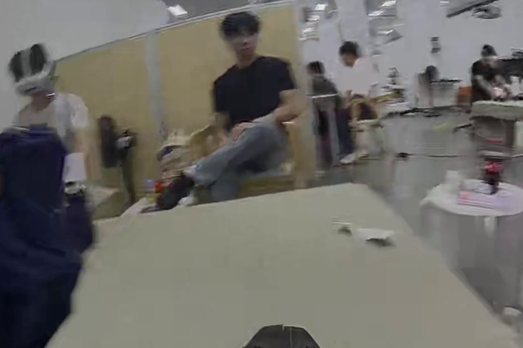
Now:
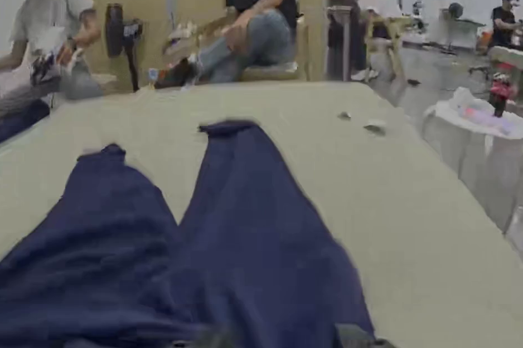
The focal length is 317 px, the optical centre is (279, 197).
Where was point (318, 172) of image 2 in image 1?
[332, 307]
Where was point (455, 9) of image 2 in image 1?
[431, 71]
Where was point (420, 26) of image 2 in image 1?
[400, 94]
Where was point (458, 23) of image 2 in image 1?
[435, 84]
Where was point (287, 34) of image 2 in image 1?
[280, 140]
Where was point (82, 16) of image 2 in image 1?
[80, 132]
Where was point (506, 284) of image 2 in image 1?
out of view
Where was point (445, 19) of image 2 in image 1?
[423, 83]
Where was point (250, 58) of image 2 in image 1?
[245, 166]
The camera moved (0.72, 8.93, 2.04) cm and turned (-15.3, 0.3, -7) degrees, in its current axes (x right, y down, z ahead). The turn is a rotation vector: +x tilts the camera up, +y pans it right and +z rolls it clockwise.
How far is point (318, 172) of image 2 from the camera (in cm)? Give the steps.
Same point in image 1: (332, 307)
Lens distortion: too large to triangulate
Depth ≈ 48.6 cm
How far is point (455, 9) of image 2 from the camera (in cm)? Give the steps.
Same point in image 1: (431, 71)
Lens distortion: too large to triangulate
Depth ≈ 535.5 cm
